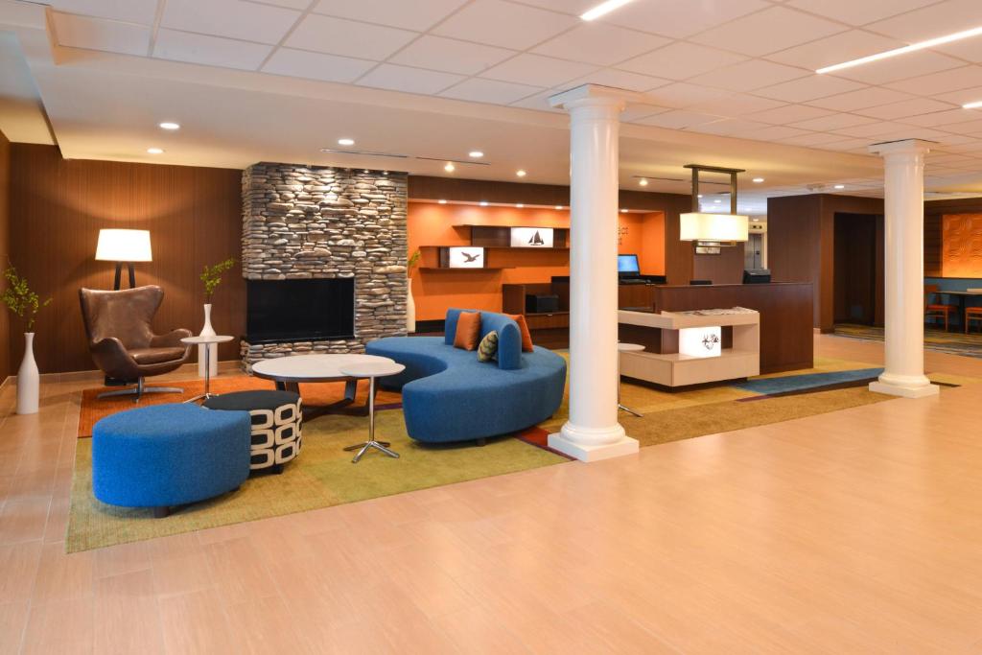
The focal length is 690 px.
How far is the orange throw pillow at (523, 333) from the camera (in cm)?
660.9
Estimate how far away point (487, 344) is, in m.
6.05
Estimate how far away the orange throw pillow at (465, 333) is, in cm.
697.7
